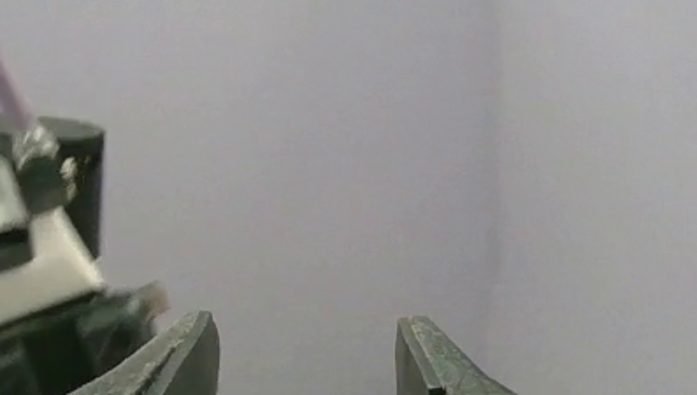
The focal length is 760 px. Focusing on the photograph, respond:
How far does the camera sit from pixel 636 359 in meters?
0.839

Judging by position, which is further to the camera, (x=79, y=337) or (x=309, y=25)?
(x=309, y=25)

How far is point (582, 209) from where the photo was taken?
89.1cm

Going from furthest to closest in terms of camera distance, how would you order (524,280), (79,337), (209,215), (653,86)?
(524,280)
(209,215)
(653,86)
(79,337)

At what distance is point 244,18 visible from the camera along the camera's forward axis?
82.7cm

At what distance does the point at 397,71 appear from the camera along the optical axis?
93.1 cm

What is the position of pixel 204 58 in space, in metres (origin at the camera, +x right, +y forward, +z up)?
(-0.153, 0.812, 0.146)

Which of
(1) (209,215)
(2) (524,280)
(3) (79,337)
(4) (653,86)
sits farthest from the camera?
(2) (524,280)

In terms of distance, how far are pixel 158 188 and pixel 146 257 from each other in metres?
0.075

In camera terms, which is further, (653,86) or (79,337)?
(653,86)

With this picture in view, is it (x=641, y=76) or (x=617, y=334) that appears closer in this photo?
(x=641, y=76)

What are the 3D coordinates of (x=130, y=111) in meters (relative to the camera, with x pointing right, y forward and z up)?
(-0.223, 0.781, 0.087)

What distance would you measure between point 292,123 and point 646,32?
0.386 m

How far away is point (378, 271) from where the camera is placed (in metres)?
0.960

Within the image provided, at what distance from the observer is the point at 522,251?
0.994 metres

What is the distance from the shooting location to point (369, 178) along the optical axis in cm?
93.4

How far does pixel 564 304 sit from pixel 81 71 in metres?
0.615

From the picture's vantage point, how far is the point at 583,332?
2.985 ft

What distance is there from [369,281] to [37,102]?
0.441 metres

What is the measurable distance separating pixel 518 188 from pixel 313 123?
288 millimetres

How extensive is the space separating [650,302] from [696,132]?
0.189 metres

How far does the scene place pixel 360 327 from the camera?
0.959 meters

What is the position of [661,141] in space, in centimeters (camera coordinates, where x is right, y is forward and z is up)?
(31.7, 78.3, 5.7)
